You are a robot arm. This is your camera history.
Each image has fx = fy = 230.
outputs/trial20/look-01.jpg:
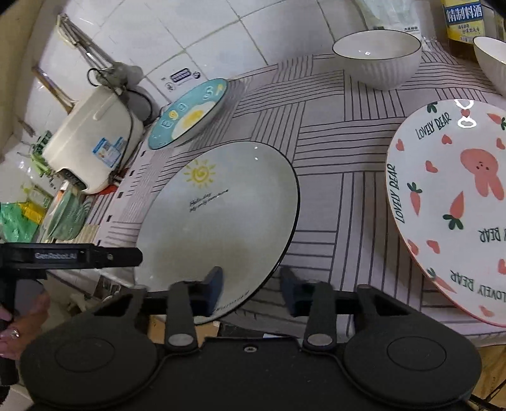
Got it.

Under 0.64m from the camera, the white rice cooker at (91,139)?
yes
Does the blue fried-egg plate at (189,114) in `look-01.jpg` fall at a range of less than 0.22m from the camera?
no
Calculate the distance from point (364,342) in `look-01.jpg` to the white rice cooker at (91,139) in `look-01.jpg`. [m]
0.597m
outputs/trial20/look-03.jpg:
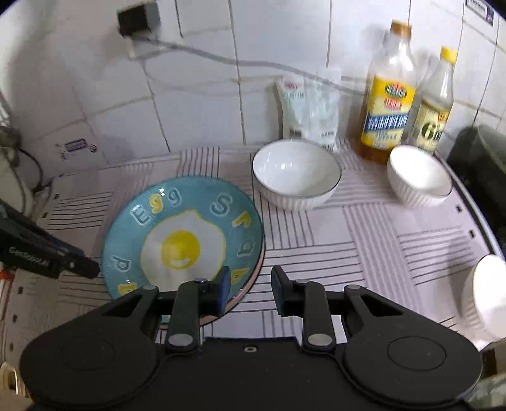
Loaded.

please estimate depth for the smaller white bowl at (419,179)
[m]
0.328m
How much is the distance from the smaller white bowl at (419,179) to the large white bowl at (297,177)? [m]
0.224m
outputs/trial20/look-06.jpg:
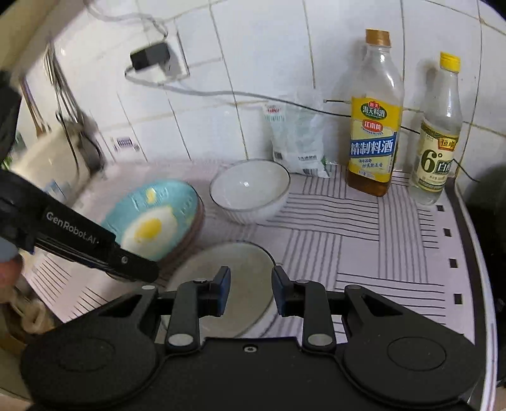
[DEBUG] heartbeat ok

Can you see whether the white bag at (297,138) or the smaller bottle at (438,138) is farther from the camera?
the white bag
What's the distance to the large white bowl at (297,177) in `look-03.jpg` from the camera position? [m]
0.349m
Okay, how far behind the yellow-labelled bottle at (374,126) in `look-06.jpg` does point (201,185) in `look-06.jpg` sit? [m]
0.184m
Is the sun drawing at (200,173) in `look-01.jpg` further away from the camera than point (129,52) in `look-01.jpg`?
no
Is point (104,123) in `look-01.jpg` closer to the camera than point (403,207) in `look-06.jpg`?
no
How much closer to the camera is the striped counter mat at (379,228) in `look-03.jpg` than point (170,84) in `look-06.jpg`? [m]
0.112m
